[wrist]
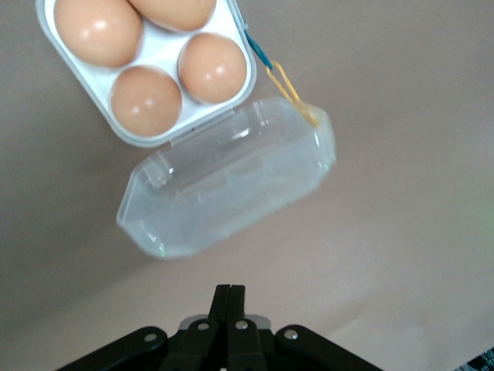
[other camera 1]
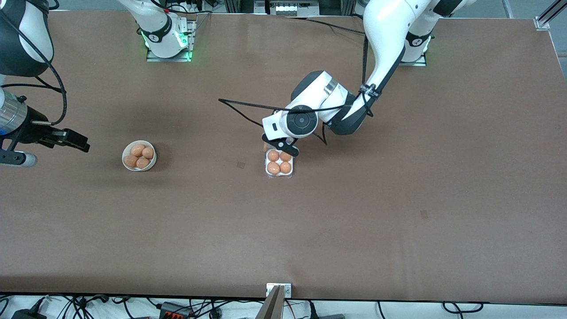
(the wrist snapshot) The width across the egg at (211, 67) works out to 4.1 cm.
